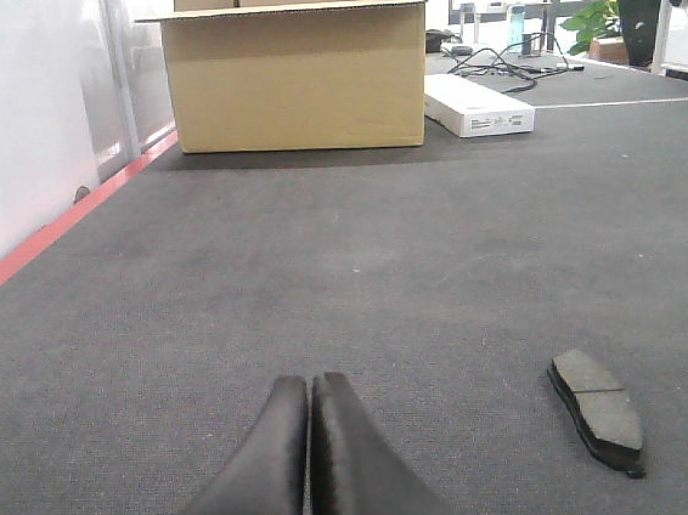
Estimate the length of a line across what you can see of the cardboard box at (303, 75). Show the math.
True span ≈ 45.4 cm
Edges: (169, 80), (423, 71)
Span in pixels = sqrt((423 - 169)^2 + (80 - 71)^2) = 254 px
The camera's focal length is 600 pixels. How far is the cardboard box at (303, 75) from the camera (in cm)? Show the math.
Depth = focal length * true span / span in pixels = 600 * 45.4 / 254 = 107.2 cm
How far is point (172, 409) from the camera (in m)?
0.414
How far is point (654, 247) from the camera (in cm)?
61.6
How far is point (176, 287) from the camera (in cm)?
59.6
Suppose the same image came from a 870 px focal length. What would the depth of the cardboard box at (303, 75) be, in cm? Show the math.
Depth = focal length * true span / span in pixels = 870 * 45.4 / 254 = 155.5 cm
